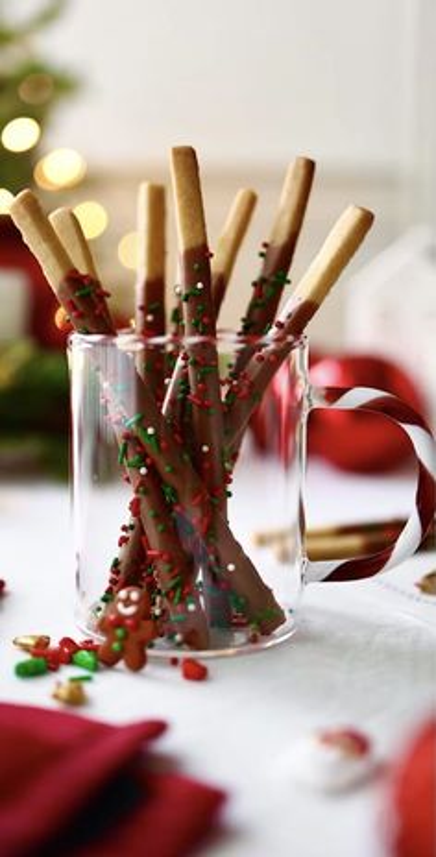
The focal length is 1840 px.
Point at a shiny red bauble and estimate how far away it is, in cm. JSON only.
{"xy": [361, 427], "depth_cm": 98.6}
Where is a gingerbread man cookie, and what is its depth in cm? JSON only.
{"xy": [128, 628], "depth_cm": 57.4}
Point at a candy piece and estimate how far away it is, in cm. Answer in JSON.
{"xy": [331, 760], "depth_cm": 49.9}
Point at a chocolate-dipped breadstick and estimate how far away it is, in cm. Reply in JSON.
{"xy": [202, 350], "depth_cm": 58.3}
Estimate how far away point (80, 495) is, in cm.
61.7
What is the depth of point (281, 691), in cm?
56.5
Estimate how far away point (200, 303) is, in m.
0.596
